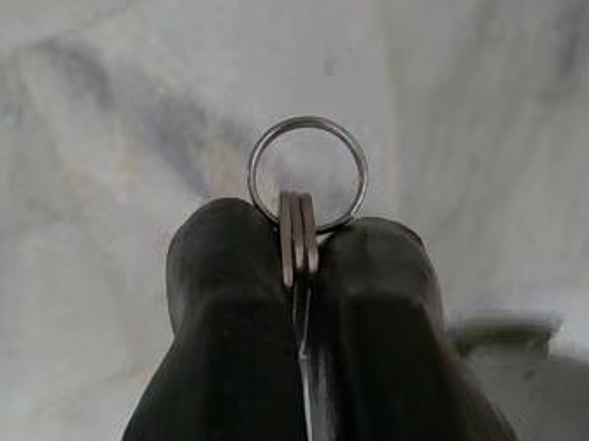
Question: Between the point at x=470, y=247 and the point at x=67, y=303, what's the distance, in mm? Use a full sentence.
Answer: The real-world distance between the point at x=470, y=247 and the point at x=67, y=303 is approximately 377 mm.

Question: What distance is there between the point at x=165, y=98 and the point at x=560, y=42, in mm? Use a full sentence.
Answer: The actual distance between the point at x=165, y=98 and the point at x=560, y=42 is close to 368 mm.

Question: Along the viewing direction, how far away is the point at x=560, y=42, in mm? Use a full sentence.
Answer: The point at x=560, y=42 is at a depth of 673 mm.

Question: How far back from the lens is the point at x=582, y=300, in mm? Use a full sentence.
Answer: Judging by eye, the point at x=582, y=300 is 667 mm from the camera.

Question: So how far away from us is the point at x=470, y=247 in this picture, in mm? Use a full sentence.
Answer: The range from the camera to the point at x=470, y=247 is 664 mm.

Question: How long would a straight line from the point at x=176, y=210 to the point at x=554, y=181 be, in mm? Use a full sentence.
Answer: From the point at x=176, y=210 to the point at x=554, y=181 it is 349 mm.

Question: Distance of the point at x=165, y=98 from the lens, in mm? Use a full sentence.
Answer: From the viewpoint of this photo, the point at x=165, y=98 is 659 mm away.

